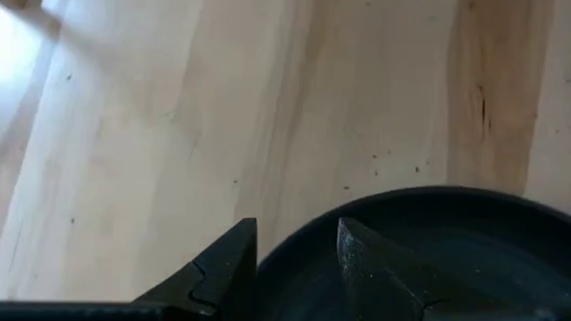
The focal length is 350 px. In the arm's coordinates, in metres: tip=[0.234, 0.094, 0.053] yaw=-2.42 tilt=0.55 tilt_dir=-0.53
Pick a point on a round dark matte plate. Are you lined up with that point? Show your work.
Round dark matte plate: pixel (527, 253)
Where the gripper would land: (314, 234)
Error right in the image ≈ 0.083 m
Error up in the image ≈ -0.008 m
Image right, in the arm's axes = (cos(yaw), sin(yaw)) = (cos(-2.42), sin(-2.42)) = (-0.751, -0.661)
Image up, in the arm's axes = (-sin(yaw), cos(yaw)) = (0.661, -0.751)
Move = error right * image right + error up * image up = 0.083 * (-0.751, -0.661) + (-0.008) * (0.661, -0.751) = (-0.068, -0.049) m
Goal = tip + move = (0.234, 0.094) + (-0.068, -0.049) = (0.166, 0.045) m
Distance to move = sqrt((-0.068)^2 + (-0.049)^2) = 0.084 m
Lined up (within 0.02 m)? 0.084 >= 0.02, so no
